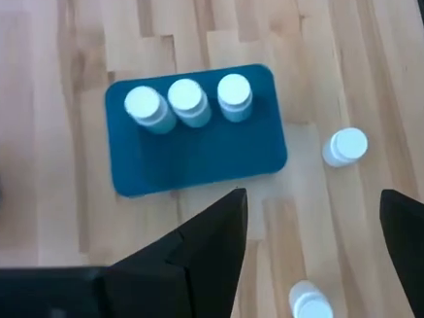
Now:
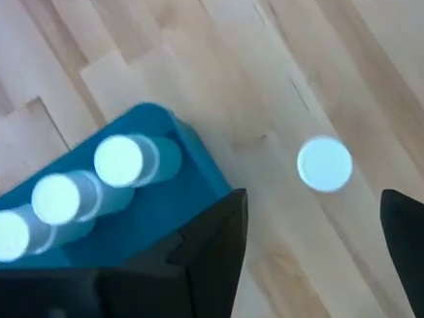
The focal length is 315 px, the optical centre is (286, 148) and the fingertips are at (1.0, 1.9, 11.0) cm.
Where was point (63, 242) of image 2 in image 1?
[159, 128]
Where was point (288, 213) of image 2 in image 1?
[303, 175]
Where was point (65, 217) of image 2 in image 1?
[183, 107]
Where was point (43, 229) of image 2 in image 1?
[162, 109]
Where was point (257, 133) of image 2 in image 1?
[303, 119]
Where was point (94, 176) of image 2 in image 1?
[206, 93]
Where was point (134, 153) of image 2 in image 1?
[246, 88]
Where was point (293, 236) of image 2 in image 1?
[300, 192]
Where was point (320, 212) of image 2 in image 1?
[324, 182]
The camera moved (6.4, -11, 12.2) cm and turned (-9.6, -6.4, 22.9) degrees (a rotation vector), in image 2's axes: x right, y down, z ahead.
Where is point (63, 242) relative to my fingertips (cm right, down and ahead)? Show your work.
Match in image 1: (159, 128)
Lens distortion: small
With the camera's turn undone = (159, 128) rotated by (9.6, 6.4, -22.9) degrees = (188, 121)
Shift in x = 188 - 63 = 125 px
Pixels from centre = 188 - 286 = -98 px
Depth = (focal length · move right - pixels from centre · move ahead) / shift = (315 · 6.4 - (-98) · 12.2) / 125 = (2016 - (-1195.6)) / 125 = 3211.6 / 125 = 25.7 cm
Right of the camera ≈ -18.4 cm
Down from the camera ≈ 7.8 cm
Offset = (right, down, depth) - fingertips = (-18.4, 7.8, 25.7) - (1.0, 1.9, 11.0) = (-19.4, 5.9, 14.7) cm
Is that point where the fingertips would close? no
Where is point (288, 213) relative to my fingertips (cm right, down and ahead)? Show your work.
Match in image 1: (303, 175)
Lens distortion: small
With the camera's turn undone = (303, 175) rotated by (9.6, 6.4, -22.9) degrees = (337, 108)
Shift in y = 108 - 213 = -105 px
Pixels from centre = 108 - 148 = -40 px
Depth = (focal length · move down - pixels from centre · move ahead) / shift = (315 · (-11) - (-40) · 12.2) / (-105) = (-3465 - (-488)) / (-105) = -2977 / (-105) = 28.4 cm
Right of the camera = (x - centre x) · depth / focal length = (288 - 286) · 28.4 / 315 = 0.2 cm
Down from the camera = (y - centre y) · depth / focal length = (213 - 148) · 28.4 / 315 = 5.9 cm
Offset = (right, down, depth) - fingertips = (0.2, 5.9, 28.4) - (1.0, 1.9, 11.0) = (-0.8, 4.0, 17.4) cm
Is that point where the fingertips would close? no
